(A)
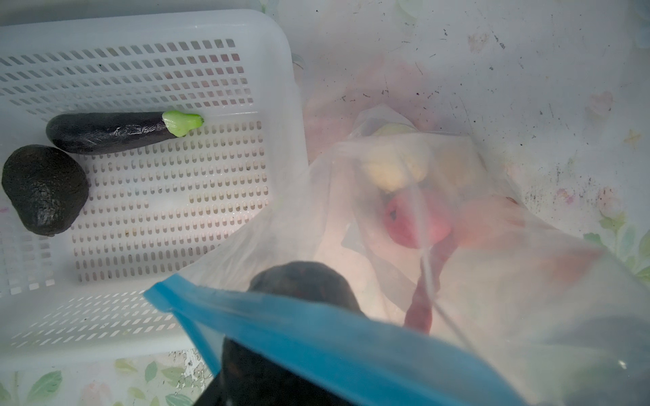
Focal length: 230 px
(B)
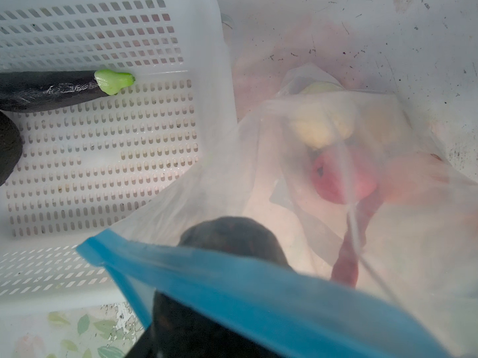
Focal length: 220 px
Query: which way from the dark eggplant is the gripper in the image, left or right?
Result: right
